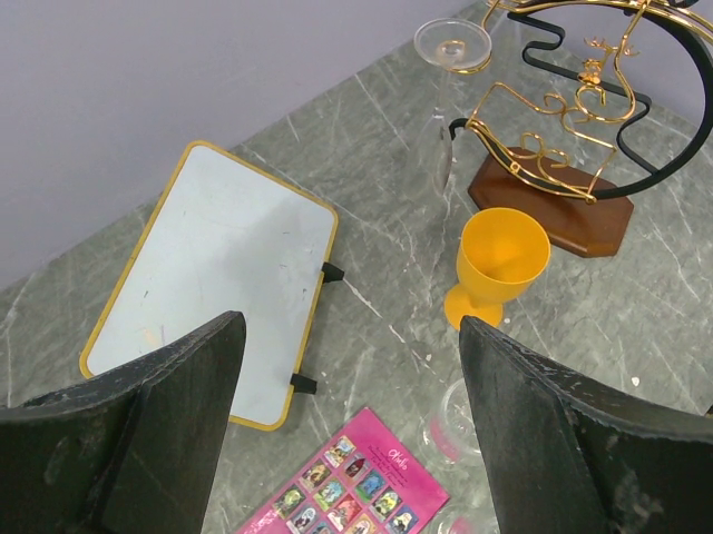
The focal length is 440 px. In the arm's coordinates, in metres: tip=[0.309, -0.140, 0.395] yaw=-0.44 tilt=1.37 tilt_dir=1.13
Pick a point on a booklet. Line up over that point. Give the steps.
Booklet: at (362, 486)
Where the gripper would land: (373, 449)
Gap right in the image ≈ -0.012 m
Gap up in the image ≈ -0.038 m
Image right, in the arm's axes = (cos(yaw), sin(yaw)) = (cos(-0.44), sin(-0.44)) = (0.905, -0.426)
Image up, in the arm's axes = (-sin(yaw), cos(yaw)) = (0.426, 0.905)
Move = gap right · image right + gap up · image up = -0.012 · (0.905, -0.426) + (-0.038) · (0.426, 0.905) = (-0.027, -0.029) m
Goal = tip + move = (0.309, -0.140) + (-0.027, -0.029) = (0.282, -0.169) m
Length of the move = √((-0.027)² + (-0.029)²) = 0.040 m
Lined up already (within 0.02 m)? 0.040 ≥ 0.02, so no
